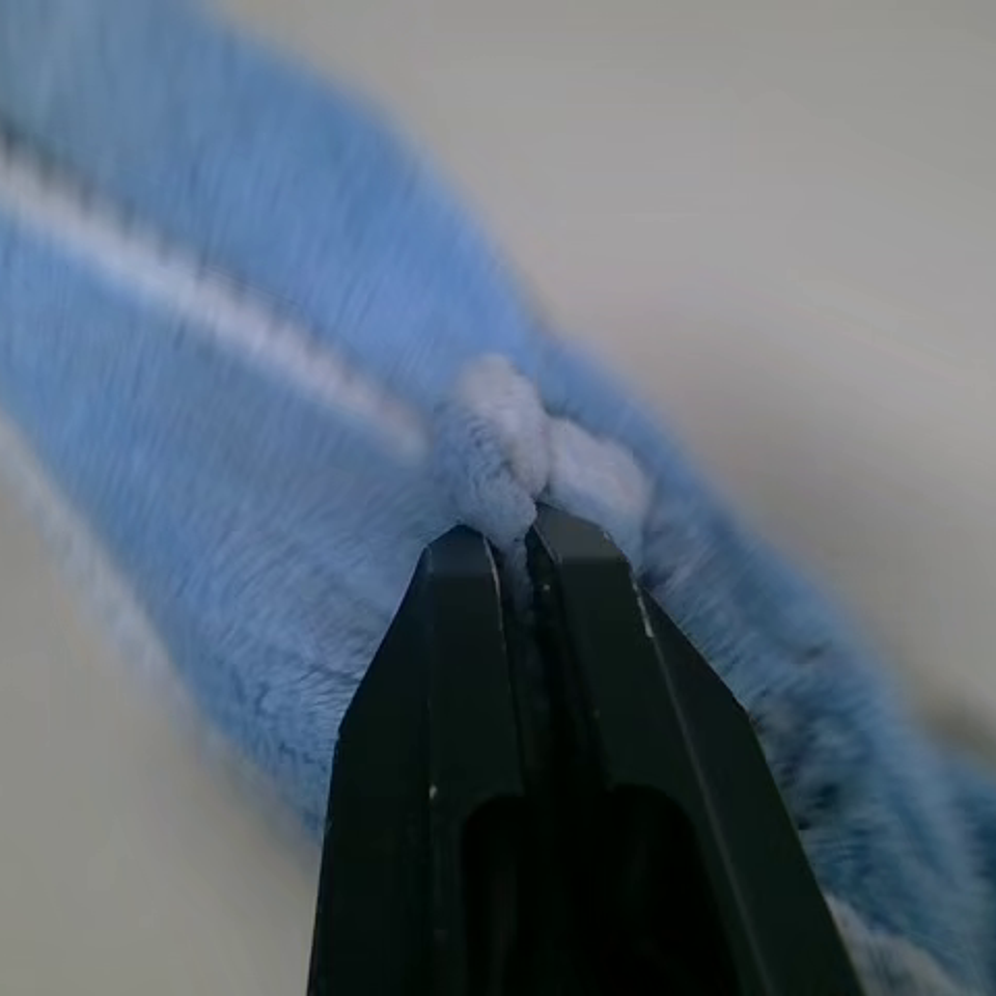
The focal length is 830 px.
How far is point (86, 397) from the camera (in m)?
0.11
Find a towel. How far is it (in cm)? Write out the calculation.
Location: (241, 353)
Edges: (210, 731), (575, 345)
Size in the image = √((575 - 210)² + (731 - 345)²) = 531 px
Actual size ≈ 6.8 cm
Distance from the camera = focal length × actual size / size in the image = 830 × 6.8 / 531 = 10.6 cm
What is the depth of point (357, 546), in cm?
10.1
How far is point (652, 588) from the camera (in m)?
0.10
